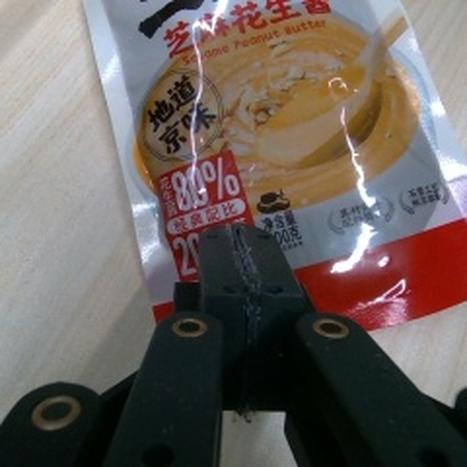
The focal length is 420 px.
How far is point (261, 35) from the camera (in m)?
0.120
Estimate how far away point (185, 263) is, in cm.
11.1
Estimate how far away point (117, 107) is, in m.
0.127
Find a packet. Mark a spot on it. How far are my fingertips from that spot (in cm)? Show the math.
Where the fingertips would meet: at (232, 261), depth: about 11.4 cm
Packet: at (283, 133), depth: about 11.4 cm
Forward = object depth - fingertip depth = 11.4 - 11.4 = 0.0 cm
Right of the fingertips: about 1.4 cm
Down from the fingertips: about -3.5 cm
Distance = sqrt(forward^2 + right^2 + down^2) = sqrt(0.0^2 + 1.4^2 + (-3.5)^2) = 3.8 cm
